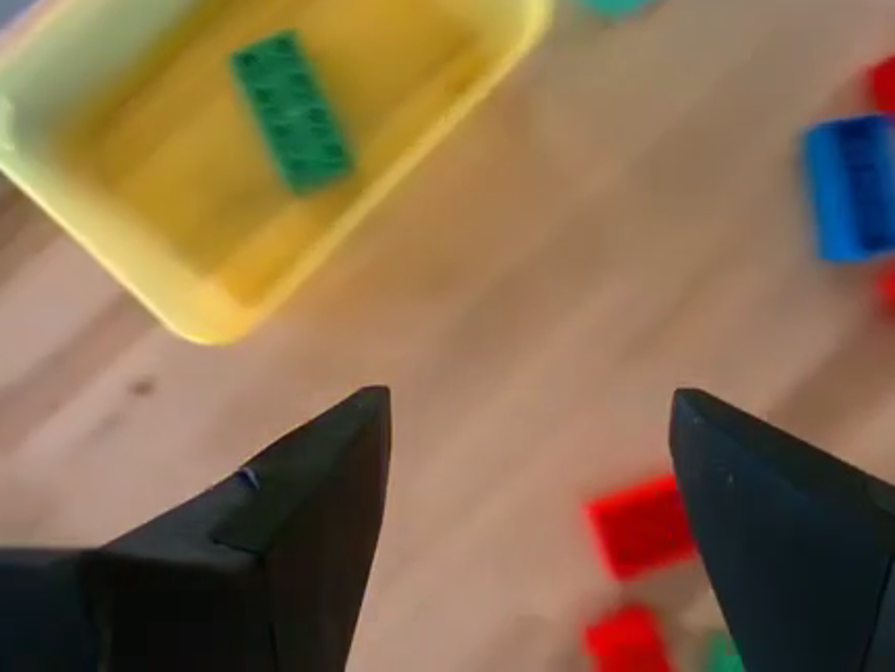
Relative to the green block seen at column 273, row 71, is the red block seen at column 639, row 520 on the left or the right in the image?
=> right
Image-space vertical direction needed to move the blue brick seen at column 852, row 145 onto the red block seen at column 639, row 520: up or down?
=> down
In the displayed image, does the red block seen at column 639, row 520 lie down or up relative to the yellow bin seen at column 108, row 116?
=> down
What displacement of the green block seen at column 273, row 71, in camera-frame left/right, up/down and forward/back, would make it coincide with the blue brick seen at column 852, row 145?
=> right: 10.2 in / down: 1.0 in / forward: 1.1 in
The yellow bin seen at column 108, row 116 is fixed in place; which horizontal direction should the red block seen at column 639, row 520 be shifted to reach it?
=> left
